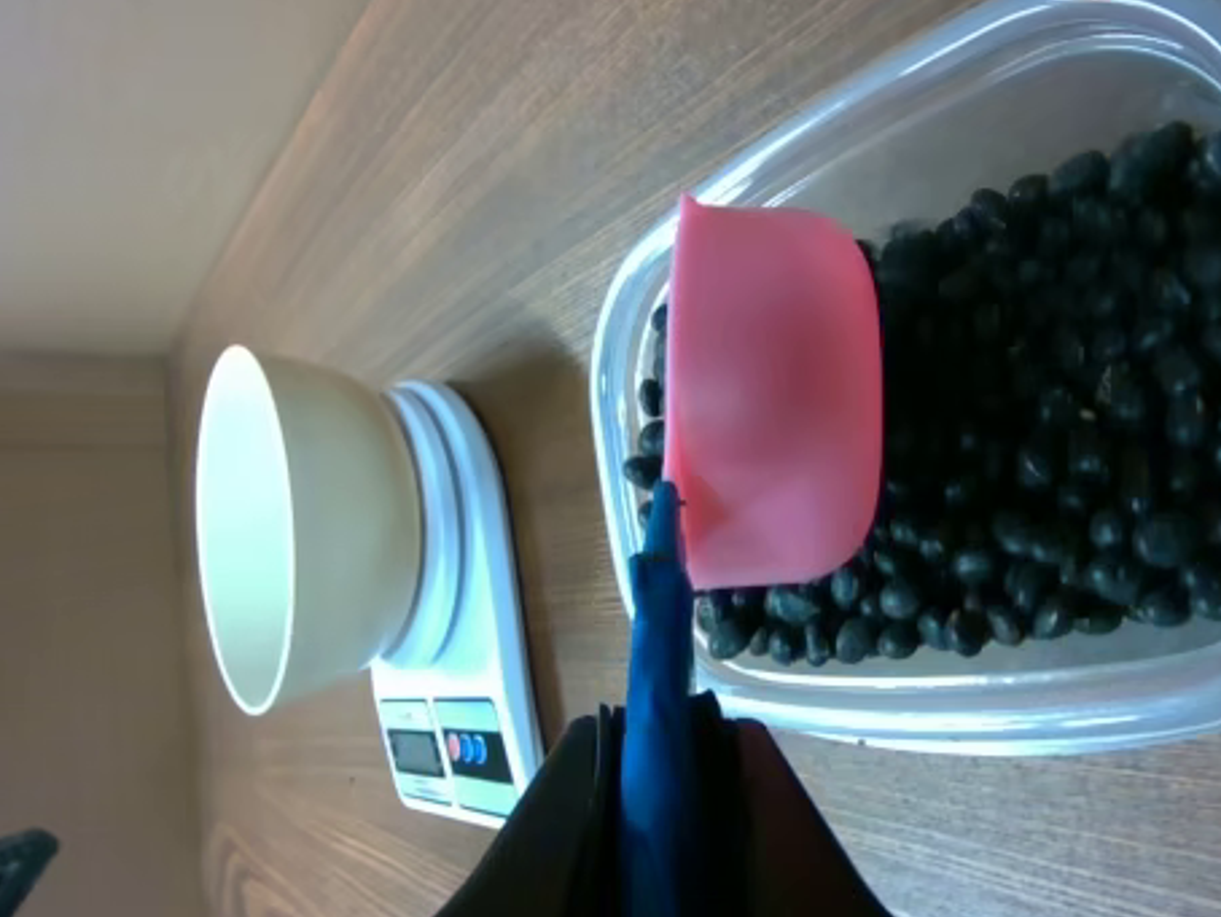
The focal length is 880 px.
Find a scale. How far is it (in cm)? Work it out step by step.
Position in the image: (450, 681)
Edge pixels: (409, 382), (472, 821)
Apparent span = √((472 - 409)² + (821 - 382)²) = 443 px
True span ≈ 21.3 cm
Distance = focal length · true span / apparent span = 880 · 21.3 / 443 = 42.3 cm
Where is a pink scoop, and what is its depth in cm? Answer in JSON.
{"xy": [773, 445], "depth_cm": 13.7}
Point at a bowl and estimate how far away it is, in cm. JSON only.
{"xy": [1106, 52], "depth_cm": 13.3}
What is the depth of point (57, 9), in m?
0.506
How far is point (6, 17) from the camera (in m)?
0.507
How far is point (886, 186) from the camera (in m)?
0.177
